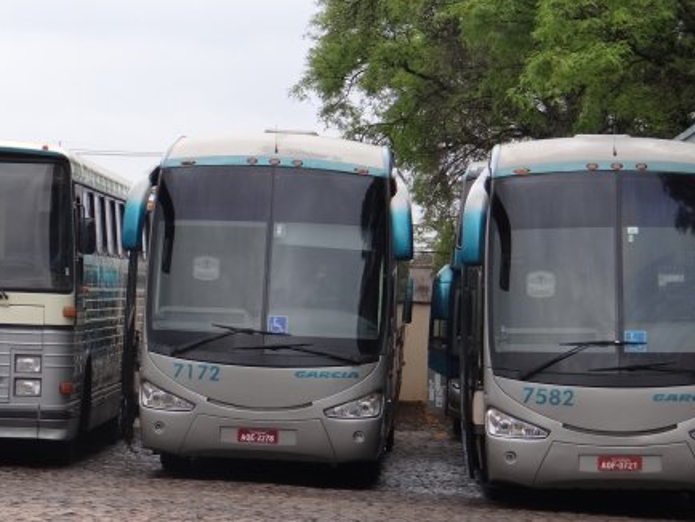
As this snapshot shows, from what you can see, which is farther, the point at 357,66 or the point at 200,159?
the point at 357,66

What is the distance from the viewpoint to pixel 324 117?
171ft

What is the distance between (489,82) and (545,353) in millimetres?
24231

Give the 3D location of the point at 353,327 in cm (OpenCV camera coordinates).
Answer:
(5, 63, 1749)

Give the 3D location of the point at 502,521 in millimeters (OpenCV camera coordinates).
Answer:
(1268, 2137, 15172)

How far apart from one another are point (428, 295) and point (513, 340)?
74.4 feet

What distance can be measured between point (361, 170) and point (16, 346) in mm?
3766

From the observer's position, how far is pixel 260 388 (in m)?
17.2

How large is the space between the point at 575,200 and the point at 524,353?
1.49m

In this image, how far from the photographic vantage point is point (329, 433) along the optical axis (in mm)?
17247

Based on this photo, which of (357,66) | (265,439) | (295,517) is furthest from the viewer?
(357,66)

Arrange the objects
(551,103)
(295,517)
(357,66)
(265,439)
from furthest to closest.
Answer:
(357,66)
(551,103)
(265,439)
(295,517)

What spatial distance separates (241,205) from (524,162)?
2.80 m

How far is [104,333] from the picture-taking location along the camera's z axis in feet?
68.5

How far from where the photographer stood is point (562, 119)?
41111 mm

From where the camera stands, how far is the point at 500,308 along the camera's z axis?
16.5m

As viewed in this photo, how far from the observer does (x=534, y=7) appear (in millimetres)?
34016

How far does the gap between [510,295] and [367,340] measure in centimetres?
168

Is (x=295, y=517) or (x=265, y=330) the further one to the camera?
(x=265, y=330)

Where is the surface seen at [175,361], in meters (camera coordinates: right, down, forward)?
(-1.62, 0.94, 17.29)

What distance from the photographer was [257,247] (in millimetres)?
17594

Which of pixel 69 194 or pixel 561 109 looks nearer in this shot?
pixel 69 194

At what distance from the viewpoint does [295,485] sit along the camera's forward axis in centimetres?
1847
